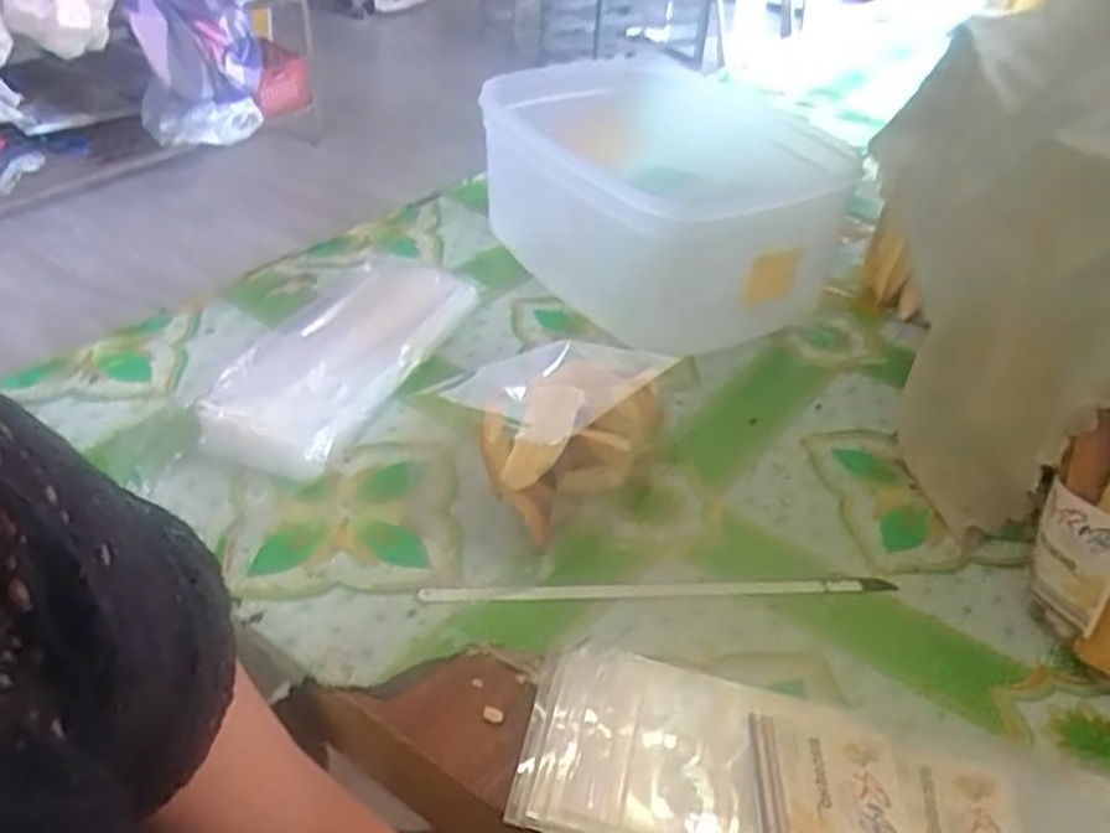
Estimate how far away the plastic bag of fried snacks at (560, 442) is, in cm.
63.6
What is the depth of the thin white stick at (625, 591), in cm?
56.2
